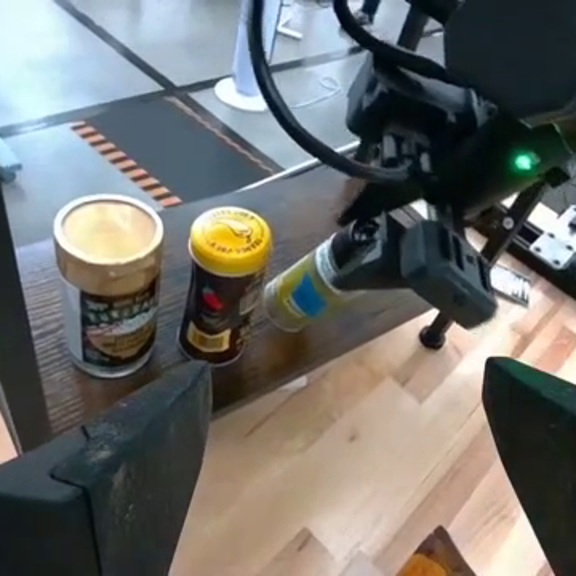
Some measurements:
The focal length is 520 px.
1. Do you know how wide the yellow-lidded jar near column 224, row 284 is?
45 millimetres.
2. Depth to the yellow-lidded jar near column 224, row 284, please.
317 millimetres.
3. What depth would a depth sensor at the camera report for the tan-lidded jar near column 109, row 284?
290 millimetres.
